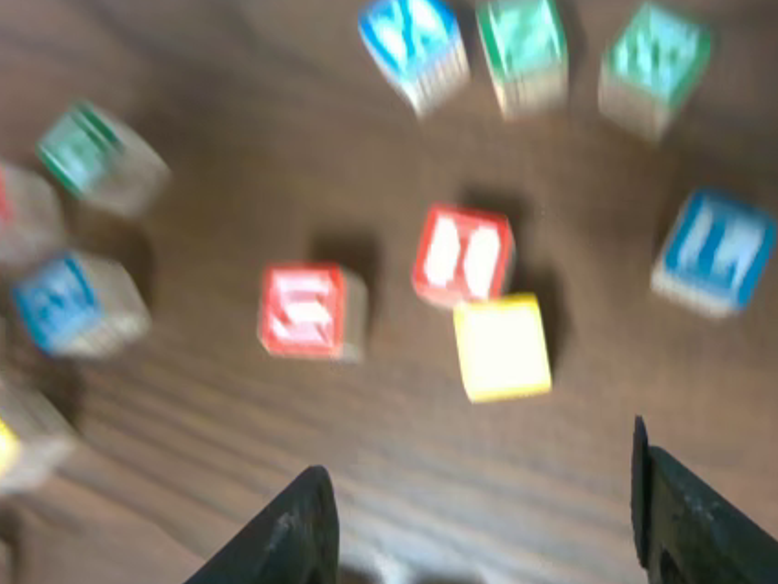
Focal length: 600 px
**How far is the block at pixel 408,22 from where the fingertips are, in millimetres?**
roughly 198 millimetres

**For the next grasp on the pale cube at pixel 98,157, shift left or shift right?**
left

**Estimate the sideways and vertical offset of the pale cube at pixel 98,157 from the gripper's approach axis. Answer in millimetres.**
154 millimetres left and 21 millimetres up

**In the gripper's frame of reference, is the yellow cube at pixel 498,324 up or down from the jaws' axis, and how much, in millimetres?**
26 millimetres down

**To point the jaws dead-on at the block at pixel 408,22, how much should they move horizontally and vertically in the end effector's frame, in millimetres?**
25 millimetres left and 71 millimetres up

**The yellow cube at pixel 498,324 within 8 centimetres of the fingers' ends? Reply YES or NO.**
NO

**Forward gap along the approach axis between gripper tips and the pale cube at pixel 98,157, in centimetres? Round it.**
roughly 17 centimetres

